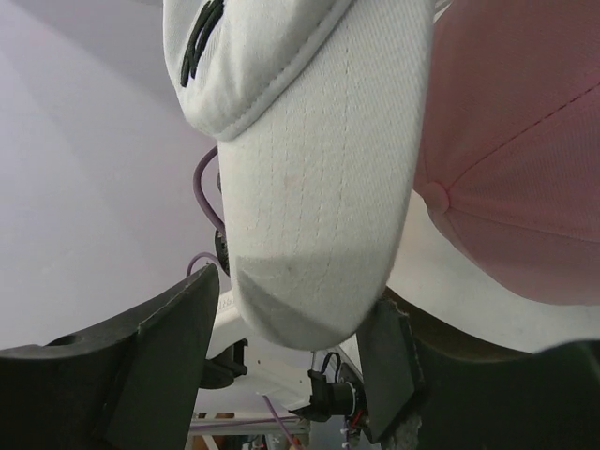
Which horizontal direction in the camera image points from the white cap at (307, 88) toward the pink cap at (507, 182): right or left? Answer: right
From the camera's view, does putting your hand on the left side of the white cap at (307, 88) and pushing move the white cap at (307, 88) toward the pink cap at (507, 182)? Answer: yes
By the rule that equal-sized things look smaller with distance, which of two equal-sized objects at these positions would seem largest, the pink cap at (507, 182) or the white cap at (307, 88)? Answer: the white cap
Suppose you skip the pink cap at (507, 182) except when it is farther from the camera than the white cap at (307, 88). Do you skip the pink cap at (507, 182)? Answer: no
